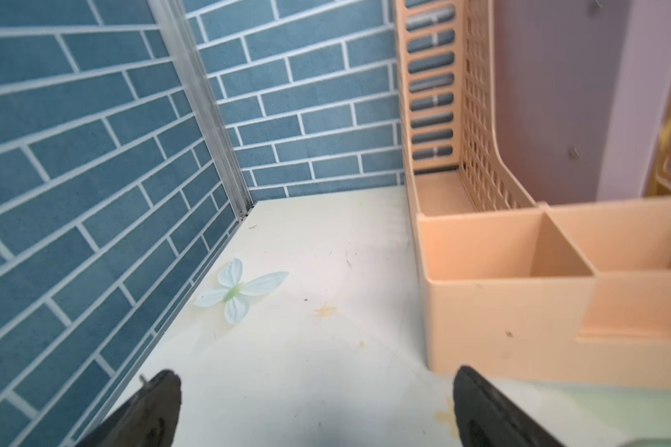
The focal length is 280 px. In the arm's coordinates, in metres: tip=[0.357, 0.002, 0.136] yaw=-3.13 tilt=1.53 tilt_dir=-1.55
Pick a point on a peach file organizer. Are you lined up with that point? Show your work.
Peach file organizer: pixel (511, 305)
Spot straight below the gripper: below the picture
Gap right in the picture ≈ 0.099 m
Gap up in the picture ≈ 0.052 m
Picture right, in the arm's axes = (cos(yaw), sin(yaw)) = (cos(-3.13), sin(-3.13)) = (-1.000, -0.012)
Picture up, in the arm's axes = (-sin(yaw), cos(yaw)) = (0.012, -1.000)
Move = gap right × picture right + gap up × picture up = 0.099 × (-1.000, -0.012) + 0.052 × (0.012, -1.000) = (-0.098, -0.053) m
Goal = tip + move = (0.357, 0.002) + (-0.098, -0.053) = (0.259, -0.051) m
Distance to move = √((-0.098)² + (-0.053)²) = 0.111 m
Lined up (within 0.02 m)? 0.111 ≥ 0.02, so no
